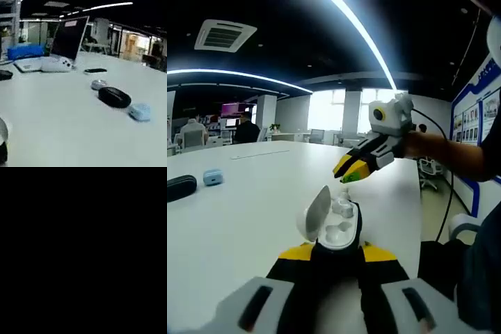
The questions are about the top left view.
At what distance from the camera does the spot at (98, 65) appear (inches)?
36.0 inches

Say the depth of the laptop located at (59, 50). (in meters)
0.899 meters

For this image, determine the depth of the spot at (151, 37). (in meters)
5.559 meters

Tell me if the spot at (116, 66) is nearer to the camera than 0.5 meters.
no

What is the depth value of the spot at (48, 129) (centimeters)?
25.5 centimeters

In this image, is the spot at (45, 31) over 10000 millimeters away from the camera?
no

